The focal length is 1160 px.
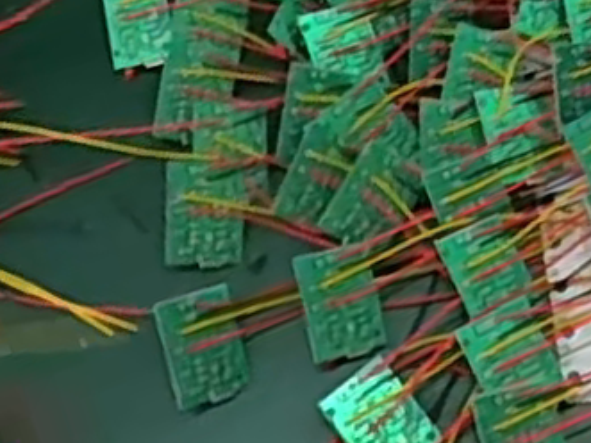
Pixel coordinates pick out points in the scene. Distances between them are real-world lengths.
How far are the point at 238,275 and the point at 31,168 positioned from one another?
9.0 centimetres

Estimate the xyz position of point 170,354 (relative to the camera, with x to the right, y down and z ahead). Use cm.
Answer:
(-4.0, 4.3, 39.2)

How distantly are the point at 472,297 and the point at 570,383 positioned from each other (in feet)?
0.14

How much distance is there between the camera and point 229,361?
39.7 cm

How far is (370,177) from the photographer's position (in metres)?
0.40

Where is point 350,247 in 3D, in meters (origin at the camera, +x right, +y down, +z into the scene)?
(0.019, 0.009, 0.398)

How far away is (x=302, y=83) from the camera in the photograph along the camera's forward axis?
41.4cm

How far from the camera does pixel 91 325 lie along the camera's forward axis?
413 millimetres

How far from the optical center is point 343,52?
42.3 cm

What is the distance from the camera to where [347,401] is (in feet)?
1.24

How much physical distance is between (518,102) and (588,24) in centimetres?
3.9

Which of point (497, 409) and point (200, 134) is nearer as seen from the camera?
point (497, 409)

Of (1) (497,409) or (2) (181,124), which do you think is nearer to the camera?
(1) (497,409)

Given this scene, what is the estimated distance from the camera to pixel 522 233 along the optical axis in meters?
0.40

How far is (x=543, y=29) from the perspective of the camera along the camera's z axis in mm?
416

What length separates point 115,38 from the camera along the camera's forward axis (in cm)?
44.6

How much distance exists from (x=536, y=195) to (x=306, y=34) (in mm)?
102

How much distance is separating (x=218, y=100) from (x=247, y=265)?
6.1 cm

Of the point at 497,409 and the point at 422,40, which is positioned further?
the point at 422,40

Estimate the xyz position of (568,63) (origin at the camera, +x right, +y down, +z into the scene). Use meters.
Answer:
(0.095, -0.055, 0.397)

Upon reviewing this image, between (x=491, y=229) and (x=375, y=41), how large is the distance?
0.09 metres
